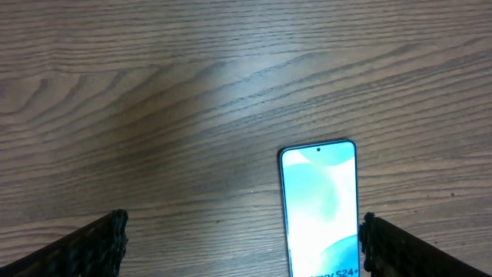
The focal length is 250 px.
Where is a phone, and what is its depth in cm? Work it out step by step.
Position in the image: (317, 165)
Edge pixels: (285, 211), (357, 207)
Size in pixels = sqrt((357 - 285)^2 + (211 - 207)^2) = 72 px
True size: about 7.5 cm
Distance = focal length * true size / size in pixels = 250 * 7.5 / 72 = 26.0 cm
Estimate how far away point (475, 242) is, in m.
0.290
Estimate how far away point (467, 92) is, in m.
0.255
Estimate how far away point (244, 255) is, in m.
0.254
